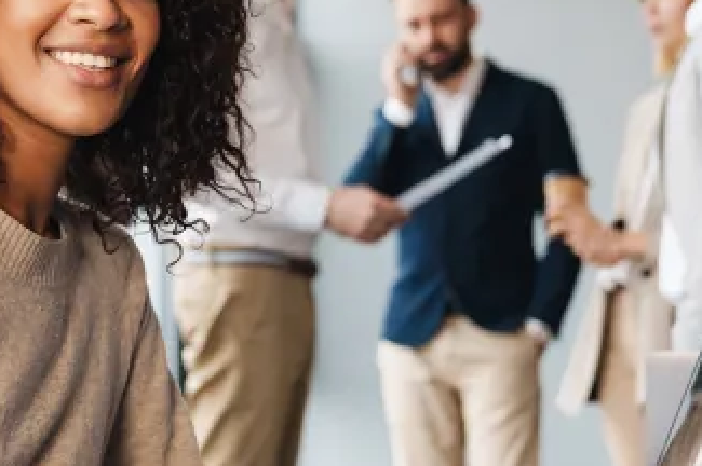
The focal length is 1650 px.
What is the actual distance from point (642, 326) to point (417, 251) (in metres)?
0.62

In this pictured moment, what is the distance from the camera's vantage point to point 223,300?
3107mm

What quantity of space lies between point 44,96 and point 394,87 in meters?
2.64

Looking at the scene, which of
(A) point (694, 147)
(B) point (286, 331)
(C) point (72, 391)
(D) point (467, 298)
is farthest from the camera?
(D) point (467, 298)

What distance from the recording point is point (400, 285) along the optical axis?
12.6 ft

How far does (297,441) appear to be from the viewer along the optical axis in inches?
130

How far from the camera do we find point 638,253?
3.40 metres

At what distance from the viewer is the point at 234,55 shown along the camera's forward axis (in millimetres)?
1552

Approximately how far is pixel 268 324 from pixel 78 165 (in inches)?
64.6

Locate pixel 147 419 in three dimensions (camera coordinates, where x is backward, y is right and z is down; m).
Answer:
(-1.42, -0.18, 0.16)

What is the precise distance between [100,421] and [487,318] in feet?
8.24

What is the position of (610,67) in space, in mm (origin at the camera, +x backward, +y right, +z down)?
(-6169, 957, -610)

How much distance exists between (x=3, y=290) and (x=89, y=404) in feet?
0.44

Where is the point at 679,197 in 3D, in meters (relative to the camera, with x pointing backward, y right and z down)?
(-2.71, 0.53, -0.06)

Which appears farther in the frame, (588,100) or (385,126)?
(588,100)

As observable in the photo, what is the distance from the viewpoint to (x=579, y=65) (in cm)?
619

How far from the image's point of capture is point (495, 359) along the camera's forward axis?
12.3 feet

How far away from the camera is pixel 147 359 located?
1426mm

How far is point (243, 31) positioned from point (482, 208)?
237 cm

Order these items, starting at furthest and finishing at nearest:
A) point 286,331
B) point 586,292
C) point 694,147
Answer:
point 586,292 > point 286,331 > point 694,147

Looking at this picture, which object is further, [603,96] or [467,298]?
[603,96]

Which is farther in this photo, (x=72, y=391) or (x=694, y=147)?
(x=694, y=147)

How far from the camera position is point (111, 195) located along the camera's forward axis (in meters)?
1.49
